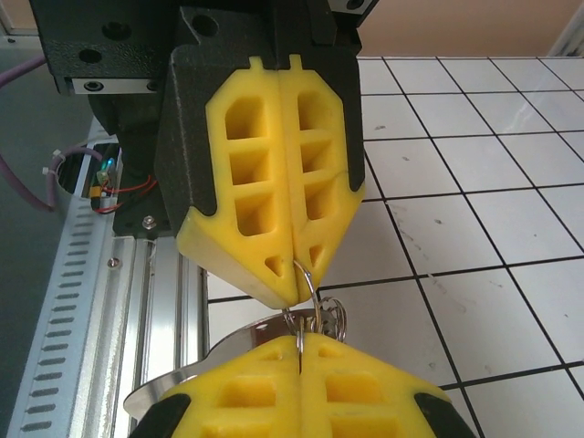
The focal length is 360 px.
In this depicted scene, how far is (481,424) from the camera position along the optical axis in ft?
0.899

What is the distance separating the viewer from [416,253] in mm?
366

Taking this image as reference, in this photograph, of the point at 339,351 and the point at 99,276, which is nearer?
the point at 339,351

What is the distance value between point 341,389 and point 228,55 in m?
0.078

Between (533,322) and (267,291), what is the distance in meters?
0.336

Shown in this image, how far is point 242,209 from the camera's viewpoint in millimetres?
93

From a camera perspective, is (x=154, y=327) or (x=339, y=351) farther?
(x=154, y=327)

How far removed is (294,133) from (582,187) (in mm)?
510

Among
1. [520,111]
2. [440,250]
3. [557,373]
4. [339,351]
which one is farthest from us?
[520,111]

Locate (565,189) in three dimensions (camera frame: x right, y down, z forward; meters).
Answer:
(0.341, -0.042, 0.445)

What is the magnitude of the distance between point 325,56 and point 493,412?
306 millimetres

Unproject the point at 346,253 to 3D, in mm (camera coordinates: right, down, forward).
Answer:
(54, 30, 359)

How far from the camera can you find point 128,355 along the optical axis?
11.15 inches

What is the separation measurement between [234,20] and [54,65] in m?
0.052

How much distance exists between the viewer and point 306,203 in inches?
4.17

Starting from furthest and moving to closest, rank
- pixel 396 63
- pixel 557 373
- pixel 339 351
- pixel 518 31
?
pixel 518 31 → pixel 396 63 → pixel 557 373 → pixel 339 351

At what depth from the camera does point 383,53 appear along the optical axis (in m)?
0.646

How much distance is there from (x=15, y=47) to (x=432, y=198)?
618 millimetres

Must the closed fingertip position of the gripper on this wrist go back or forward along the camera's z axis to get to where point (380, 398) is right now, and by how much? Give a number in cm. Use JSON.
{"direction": "back", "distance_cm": 2.6}

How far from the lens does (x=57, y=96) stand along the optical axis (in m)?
0.465

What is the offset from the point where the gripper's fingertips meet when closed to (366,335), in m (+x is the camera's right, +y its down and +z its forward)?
(0.062, 0.062, 0.216)

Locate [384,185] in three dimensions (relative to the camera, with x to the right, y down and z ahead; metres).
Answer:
(0.108, -0.043, 0.421)

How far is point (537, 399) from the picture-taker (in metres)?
0.289

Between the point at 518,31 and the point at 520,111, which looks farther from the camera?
the point at 518,31

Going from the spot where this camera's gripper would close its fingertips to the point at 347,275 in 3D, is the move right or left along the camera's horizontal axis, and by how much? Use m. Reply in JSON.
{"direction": "right", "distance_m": 0.051}

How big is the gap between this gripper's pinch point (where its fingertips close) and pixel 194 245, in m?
0.040

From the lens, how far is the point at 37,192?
0.369 metres
